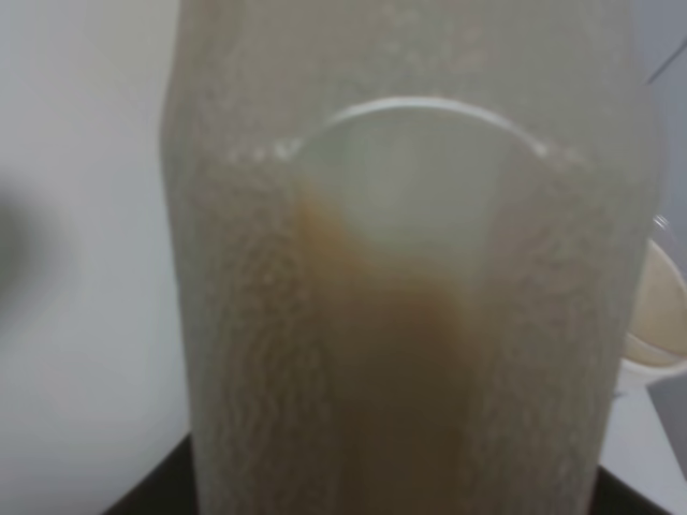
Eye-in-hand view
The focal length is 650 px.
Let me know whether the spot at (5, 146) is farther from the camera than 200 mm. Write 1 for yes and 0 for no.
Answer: 1
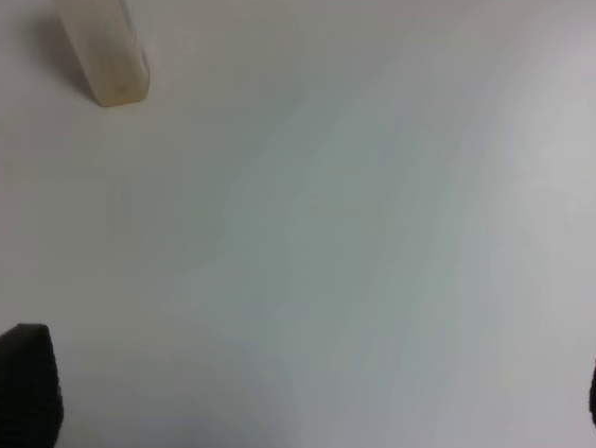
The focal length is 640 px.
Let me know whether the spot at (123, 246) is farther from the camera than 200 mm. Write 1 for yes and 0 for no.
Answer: 1
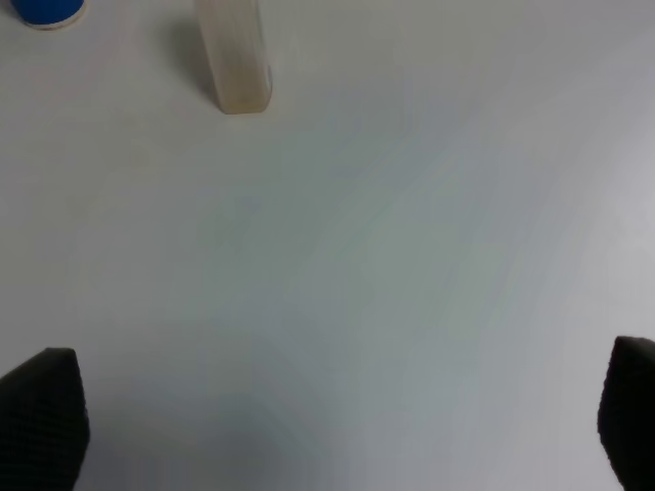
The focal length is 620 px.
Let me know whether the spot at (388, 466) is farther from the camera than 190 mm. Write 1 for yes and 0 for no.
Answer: 1
